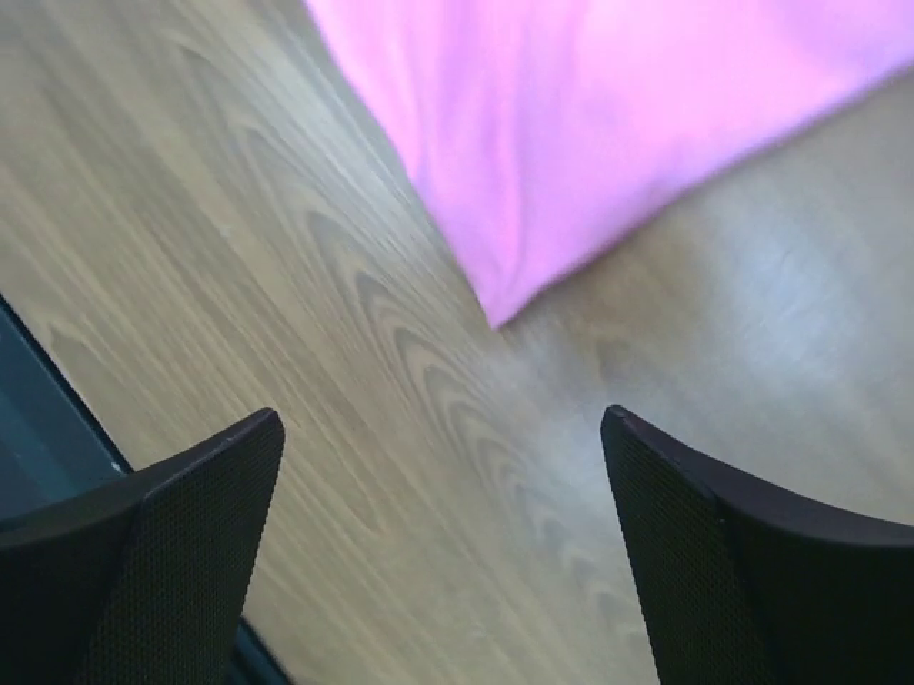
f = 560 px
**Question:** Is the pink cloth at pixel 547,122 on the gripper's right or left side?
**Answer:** My answer: right.

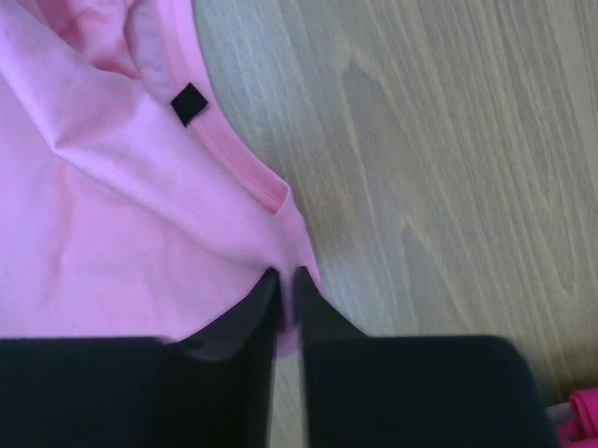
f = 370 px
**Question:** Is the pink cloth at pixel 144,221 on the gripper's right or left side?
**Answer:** My answer: left.

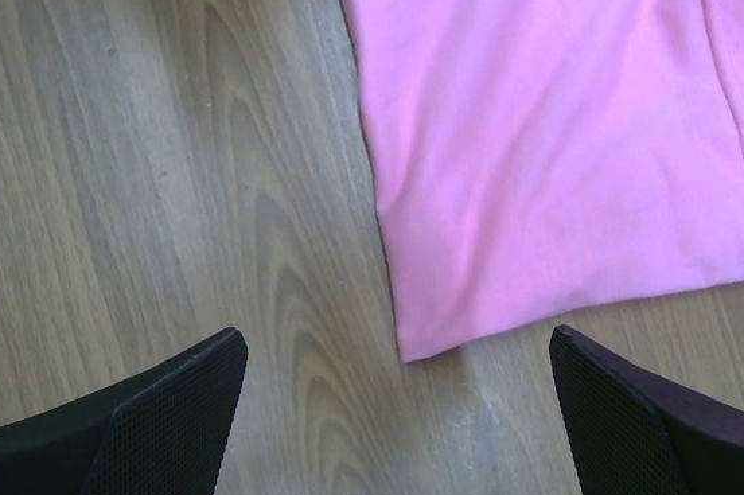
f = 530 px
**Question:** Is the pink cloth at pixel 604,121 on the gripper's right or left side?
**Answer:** My answer: right.

